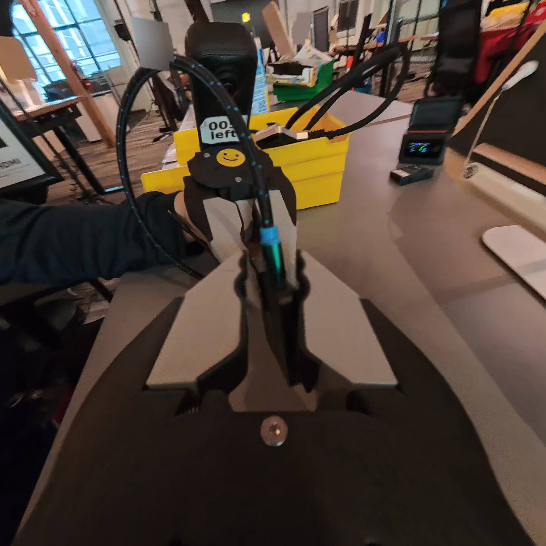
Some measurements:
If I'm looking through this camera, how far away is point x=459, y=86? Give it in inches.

71.9 inches

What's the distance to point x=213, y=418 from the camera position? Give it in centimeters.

5.2 centimeters

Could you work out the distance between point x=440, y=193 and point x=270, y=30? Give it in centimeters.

157.4 centimeters

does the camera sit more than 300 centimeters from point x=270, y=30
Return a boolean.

False

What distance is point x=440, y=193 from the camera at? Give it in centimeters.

34.7 centimeters

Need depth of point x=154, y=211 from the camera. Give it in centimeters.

28.2 centimeters

